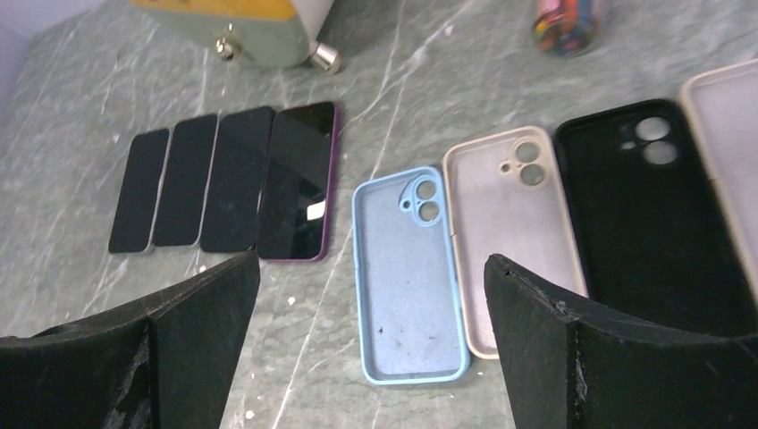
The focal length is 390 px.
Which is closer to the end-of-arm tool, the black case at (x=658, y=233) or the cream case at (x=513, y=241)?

The cream case

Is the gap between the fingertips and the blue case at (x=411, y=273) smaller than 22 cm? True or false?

True

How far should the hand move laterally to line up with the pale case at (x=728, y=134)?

Right by 21.0 cm

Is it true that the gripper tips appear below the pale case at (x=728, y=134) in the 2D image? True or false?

True

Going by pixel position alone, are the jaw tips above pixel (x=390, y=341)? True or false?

True

